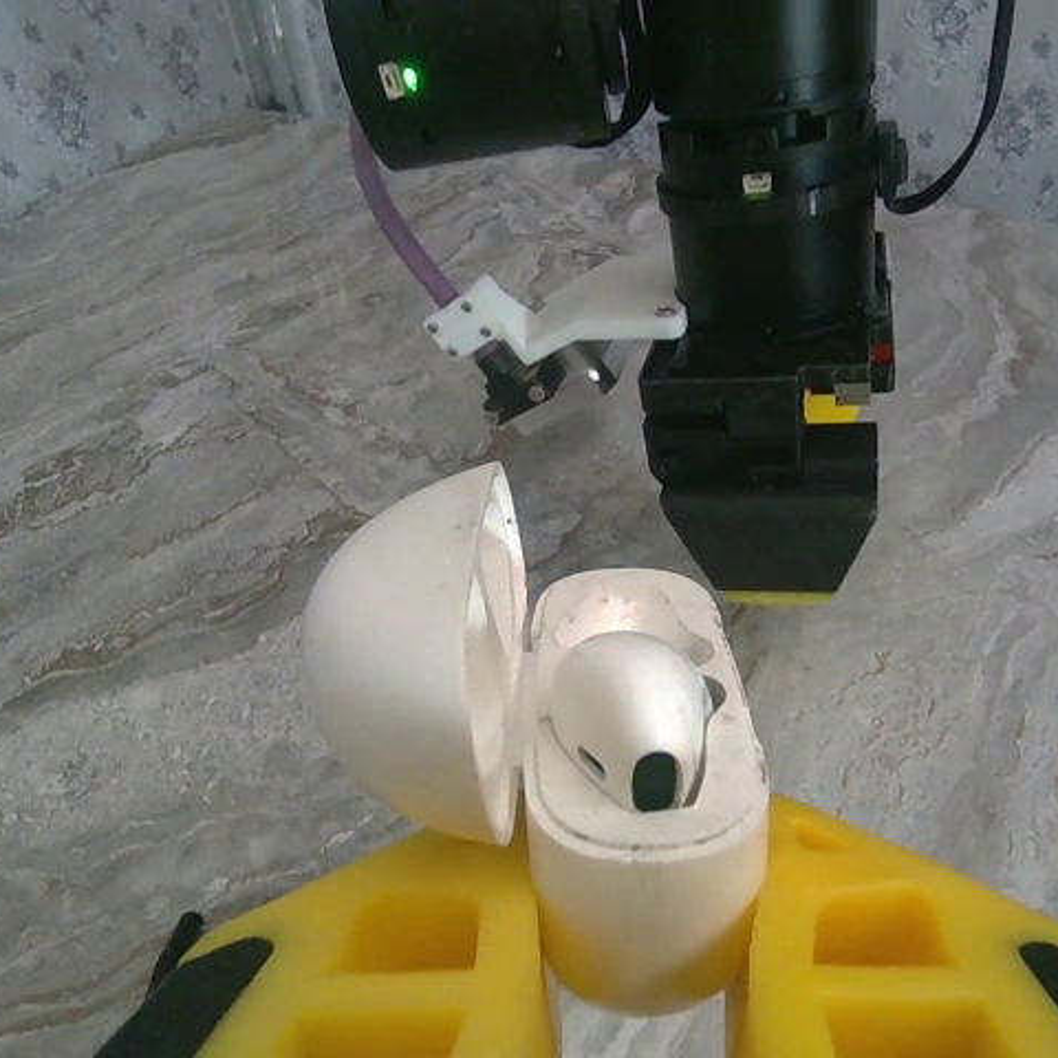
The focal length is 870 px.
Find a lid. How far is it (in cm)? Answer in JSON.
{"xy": [413, 651], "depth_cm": 6.2}
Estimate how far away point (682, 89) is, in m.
0.21
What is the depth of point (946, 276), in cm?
49.0
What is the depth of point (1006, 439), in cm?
38.3
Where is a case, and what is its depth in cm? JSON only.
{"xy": [644, 880], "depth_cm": 6.3}
